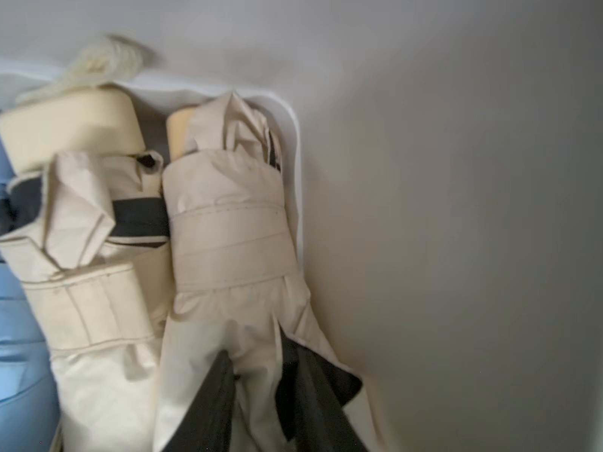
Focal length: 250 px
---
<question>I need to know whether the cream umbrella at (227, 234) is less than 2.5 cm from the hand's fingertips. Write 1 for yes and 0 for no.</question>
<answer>0</answer>
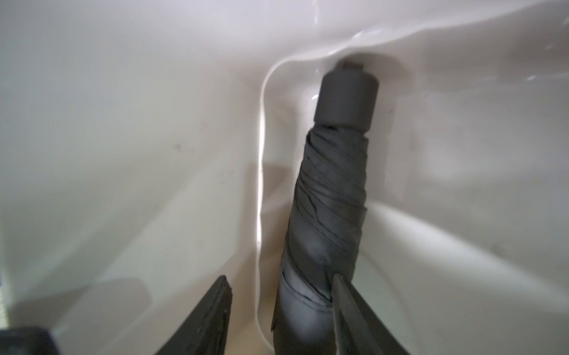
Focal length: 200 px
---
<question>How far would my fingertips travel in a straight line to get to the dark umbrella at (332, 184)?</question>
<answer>5.2 cm</answer>
